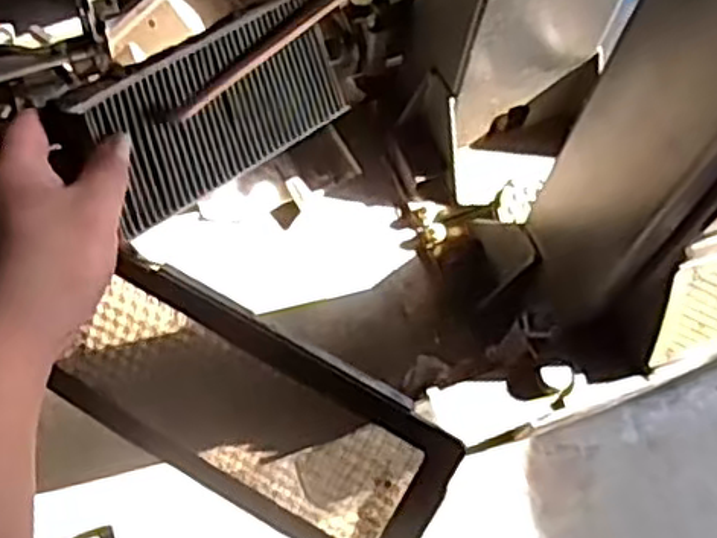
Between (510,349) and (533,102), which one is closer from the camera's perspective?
(510,349)

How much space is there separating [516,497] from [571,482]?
0.096 metres

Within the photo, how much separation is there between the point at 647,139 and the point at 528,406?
45.8 cm

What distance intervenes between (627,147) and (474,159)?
0.517m

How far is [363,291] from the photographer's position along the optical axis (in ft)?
5.351

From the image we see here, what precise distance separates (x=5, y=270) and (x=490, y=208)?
1.347 metres

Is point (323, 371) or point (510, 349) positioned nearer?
point (323, 371)

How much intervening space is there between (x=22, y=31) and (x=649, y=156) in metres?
1.227

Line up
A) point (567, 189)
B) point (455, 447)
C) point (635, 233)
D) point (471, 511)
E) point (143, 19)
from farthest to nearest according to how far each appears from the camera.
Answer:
1. point (143, 19)
2. point (471, 511)
3. point (567, 189)
4. point (635, 233)
5. point (455, 447)

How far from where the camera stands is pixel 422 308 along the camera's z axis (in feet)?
5.389

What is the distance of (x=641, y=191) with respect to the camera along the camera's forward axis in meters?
1.161

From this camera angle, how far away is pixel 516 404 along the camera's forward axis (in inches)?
54.55

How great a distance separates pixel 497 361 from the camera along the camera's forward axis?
5.055ft

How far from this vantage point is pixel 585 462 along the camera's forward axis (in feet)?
5.048

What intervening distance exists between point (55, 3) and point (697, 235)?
130.3 centimetres

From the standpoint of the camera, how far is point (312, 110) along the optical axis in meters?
0.558

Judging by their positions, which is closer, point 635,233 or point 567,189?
point 635,233

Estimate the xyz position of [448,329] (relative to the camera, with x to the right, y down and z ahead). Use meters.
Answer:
(0.155, 0.107, 1.631)

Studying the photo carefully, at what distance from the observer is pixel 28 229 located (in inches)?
15.58

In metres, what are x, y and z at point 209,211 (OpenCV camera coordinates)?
(-0.281, -0.109, 1.660)

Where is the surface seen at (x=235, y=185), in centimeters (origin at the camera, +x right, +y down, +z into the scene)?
(-23.2, -15.8, 166.6)

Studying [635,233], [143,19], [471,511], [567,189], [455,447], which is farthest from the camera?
[143,19]

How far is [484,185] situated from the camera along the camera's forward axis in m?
1.666
